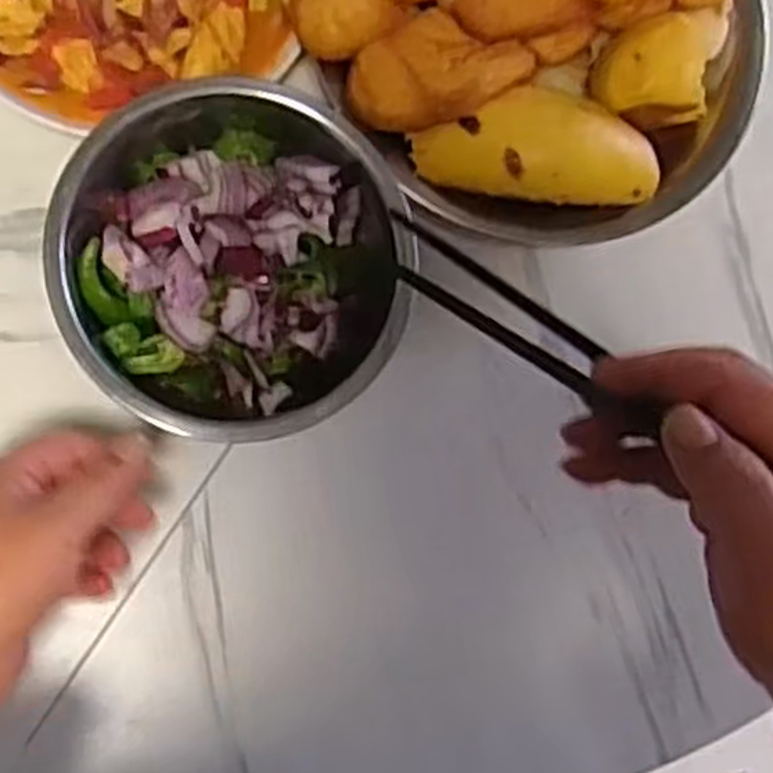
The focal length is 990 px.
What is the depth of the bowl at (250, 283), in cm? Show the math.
Opposite edges: (41, 260), (416, 260)
True span ≈ 18.0 cm
Apparent span = 416 − 41 = 375 px
Distance = focal length × true span / apparent span = 990 × 18.0 / 375 = 47.5 cm
